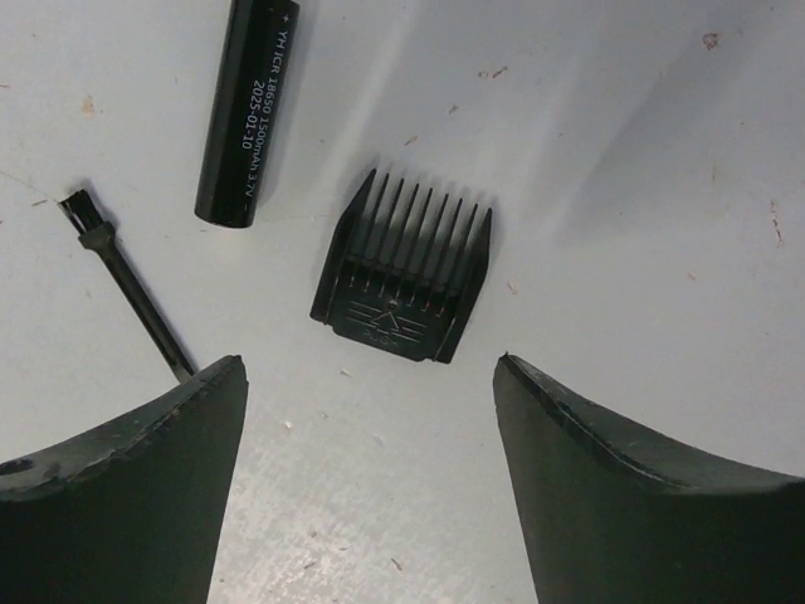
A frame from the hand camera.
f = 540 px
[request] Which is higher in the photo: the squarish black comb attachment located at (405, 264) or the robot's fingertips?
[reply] The squarish black comb attachment located at (405, 264).
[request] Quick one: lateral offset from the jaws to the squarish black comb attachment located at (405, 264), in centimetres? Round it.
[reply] Right: 1 cm.
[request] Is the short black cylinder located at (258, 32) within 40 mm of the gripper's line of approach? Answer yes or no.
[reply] No.
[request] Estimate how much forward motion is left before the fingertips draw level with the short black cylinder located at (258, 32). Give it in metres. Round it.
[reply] 0.07 m.
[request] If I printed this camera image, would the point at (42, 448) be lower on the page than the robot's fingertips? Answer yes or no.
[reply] Yes.
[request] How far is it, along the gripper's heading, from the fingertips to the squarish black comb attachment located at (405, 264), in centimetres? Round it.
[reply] 4 cm.
